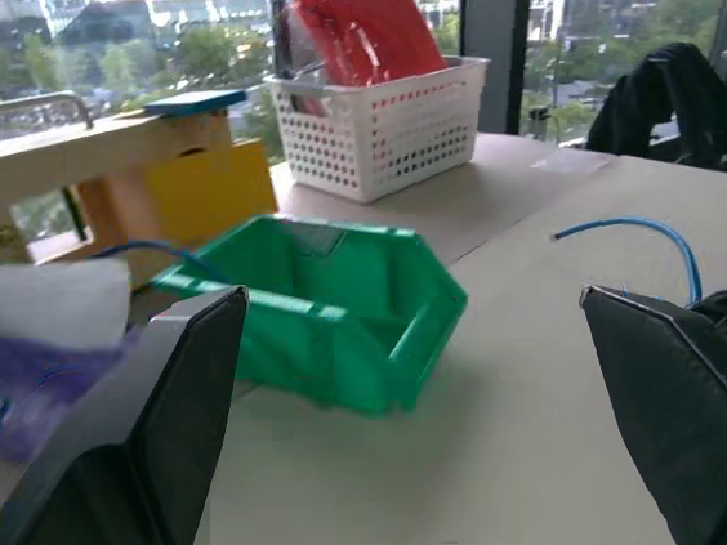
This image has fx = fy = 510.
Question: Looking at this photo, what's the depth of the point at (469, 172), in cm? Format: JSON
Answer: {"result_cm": 69.2}

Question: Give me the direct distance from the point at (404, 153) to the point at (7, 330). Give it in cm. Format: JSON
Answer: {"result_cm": 43.5}

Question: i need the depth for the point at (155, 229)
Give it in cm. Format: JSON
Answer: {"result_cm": 44.7}

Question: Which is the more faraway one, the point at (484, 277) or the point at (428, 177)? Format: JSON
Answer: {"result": "point at (428, 177)"}

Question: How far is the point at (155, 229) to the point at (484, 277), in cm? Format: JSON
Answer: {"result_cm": 28.9}

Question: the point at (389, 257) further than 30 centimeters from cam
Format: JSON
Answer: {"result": true}

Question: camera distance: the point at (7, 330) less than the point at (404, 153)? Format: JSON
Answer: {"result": true}

